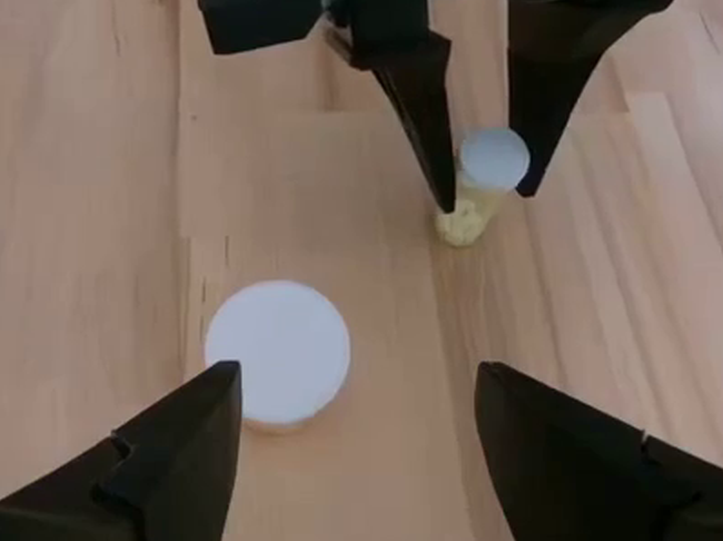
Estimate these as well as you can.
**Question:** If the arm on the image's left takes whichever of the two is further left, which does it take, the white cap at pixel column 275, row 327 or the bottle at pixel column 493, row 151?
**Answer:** the white cap

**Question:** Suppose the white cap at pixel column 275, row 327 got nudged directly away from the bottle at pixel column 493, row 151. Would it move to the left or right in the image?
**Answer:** left

